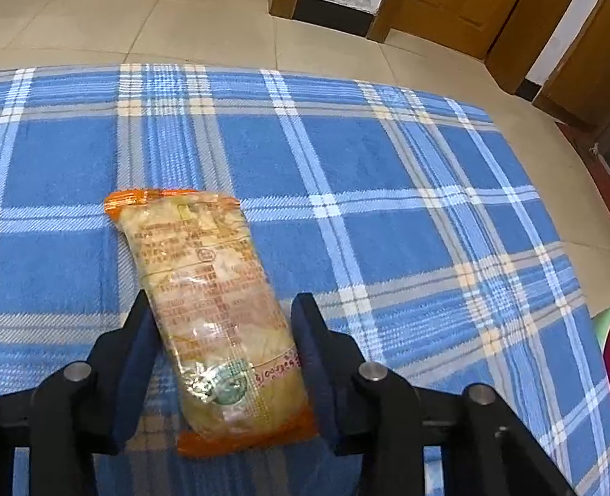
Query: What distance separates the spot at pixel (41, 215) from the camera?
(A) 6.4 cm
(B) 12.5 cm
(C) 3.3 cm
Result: (B) 12.5 cm
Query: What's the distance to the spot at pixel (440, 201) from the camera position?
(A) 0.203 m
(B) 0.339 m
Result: (A) 0.203 m
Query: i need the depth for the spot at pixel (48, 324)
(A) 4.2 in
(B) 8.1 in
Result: (A) 4.2 in
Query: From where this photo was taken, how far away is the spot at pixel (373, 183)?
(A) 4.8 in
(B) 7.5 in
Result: (B) 7.5 in
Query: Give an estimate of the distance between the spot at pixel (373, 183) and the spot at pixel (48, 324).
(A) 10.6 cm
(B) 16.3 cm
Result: (B) 16.3 cm
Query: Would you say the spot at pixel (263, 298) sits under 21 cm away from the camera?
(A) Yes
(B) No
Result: (A) Yes
